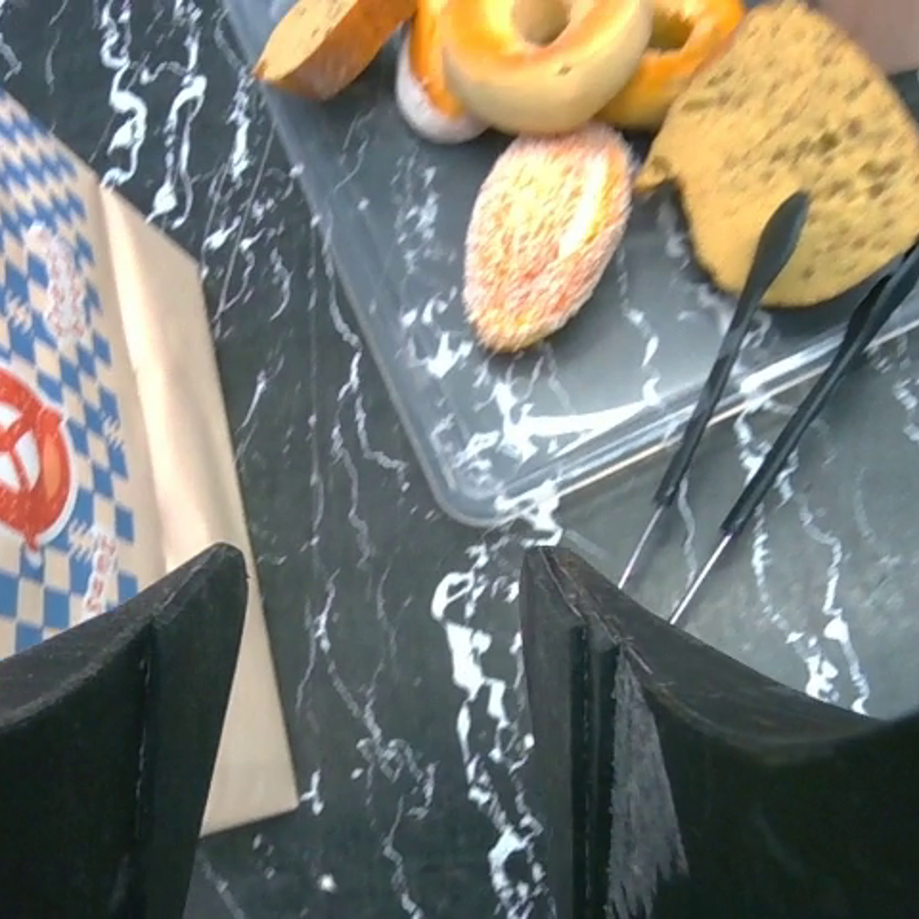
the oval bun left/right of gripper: right
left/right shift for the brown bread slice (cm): right 15.4
